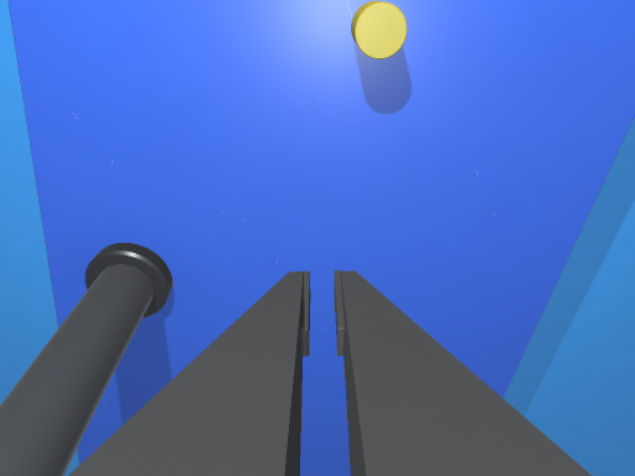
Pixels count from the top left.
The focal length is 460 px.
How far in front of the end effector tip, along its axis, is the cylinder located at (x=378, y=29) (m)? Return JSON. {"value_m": 0.277}
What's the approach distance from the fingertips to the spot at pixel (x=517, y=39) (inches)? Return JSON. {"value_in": 12.9}
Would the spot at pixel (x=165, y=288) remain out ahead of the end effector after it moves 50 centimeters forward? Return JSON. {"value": false}
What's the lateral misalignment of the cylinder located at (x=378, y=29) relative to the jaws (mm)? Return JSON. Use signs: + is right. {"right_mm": 45}
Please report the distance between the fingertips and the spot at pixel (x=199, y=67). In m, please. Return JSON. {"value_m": 0.347}
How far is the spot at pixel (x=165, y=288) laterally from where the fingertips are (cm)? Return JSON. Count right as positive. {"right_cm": -16.7}
